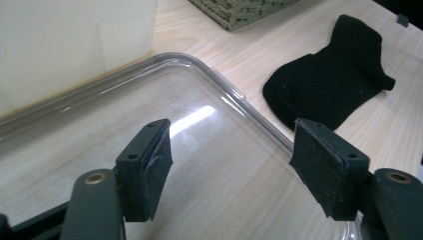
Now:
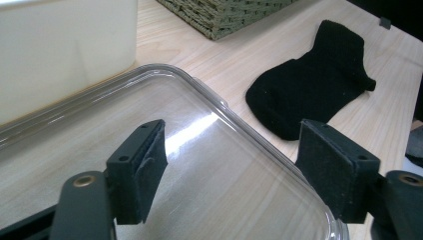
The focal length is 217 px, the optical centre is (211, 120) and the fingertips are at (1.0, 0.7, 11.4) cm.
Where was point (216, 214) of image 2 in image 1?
[235, 209]
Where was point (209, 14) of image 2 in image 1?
[227, 3]
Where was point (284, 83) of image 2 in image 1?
[302, 78]
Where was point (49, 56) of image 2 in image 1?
[69, 39]
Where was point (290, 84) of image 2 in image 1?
[308, 79]
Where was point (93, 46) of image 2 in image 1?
[113, 31]
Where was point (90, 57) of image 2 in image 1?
[109, 42]
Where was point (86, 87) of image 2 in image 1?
[103, 74]
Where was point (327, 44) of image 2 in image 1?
[344, 40]
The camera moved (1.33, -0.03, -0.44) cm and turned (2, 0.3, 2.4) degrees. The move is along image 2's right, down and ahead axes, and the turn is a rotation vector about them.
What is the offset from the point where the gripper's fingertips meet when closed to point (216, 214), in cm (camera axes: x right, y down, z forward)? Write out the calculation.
Same point in image 1: (235, 209)
Lens distortion: small
Without the rotation = (235, 209) rotated by (-2, -0.3, -2.4) degrees = (238, 217)
Disparity in x = 238 − 216 = 22 px
Pixels from centre = 238 − 211 = 27 px
Depth = (focal length × move right − pixels from centre × move ahead) ÷ disparity = (217 × 1.33 − 27 × (-0.44)) ÷ 22 = (288.61 − (-11.88)) ÷ 22 = 300.49 ÷ 22 = 13.7 cm
Right of the camera = (x − centre x) × depth ÷ focal length = (216 − 211) × 13.7 ÷ 217 = 0.3 cm
Down from the camera = (y − centre y) × depth ÷ focal length = (214 − 120) × 13.7 ÷ 217 = 5.9 cm
Offset = (right, down, depth) − fingertips = (0.3, 5.9, 13.7) − (1.0, 0.7, 11.4) = (-0.7, 5.2, 2.3) cm
If I closed now, would that point be between the fingertips? no
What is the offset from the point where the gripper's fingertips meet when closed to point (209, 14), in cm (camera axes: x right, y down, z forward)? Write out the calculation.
Same point in image 1: (227, 3)
Lens distortion: small
Without the rotation = (227, 3) rotated by (-2, -0.3, -2.4) degrees = (221, 12)
Disparity in x = 221 − 209 = 12 px
Pixels from centre = 221 − 211 = 10 px
Depth = (focal length × move right − pixels from centre × move ahead) ÷ disparity = (217 × 1.33 − 10 × (-0.44)) ÷ 12 = (288.61 − (-4.4)) ÷ 12 = 293.01 ÷ 12 = 24.4 cm
Right of the camera = (x − centre x) × depth ÷ focal length = (209 − 211) × 24.4 ÷ 217 = -0.2 cm
Down from the camera = (y − centre y) × depth ÷ focal length = (14 − 120) × 24.4 ÷ 217 = -11.9 cm
Offset = (right, down, depth) − fingertips = (-0.2, -11.9, 24.4) − (1.0, 0.7, 11.4) = (-1.2, -12.6, 13.0) cm
If I closed now, would that point be between the fingertips? no
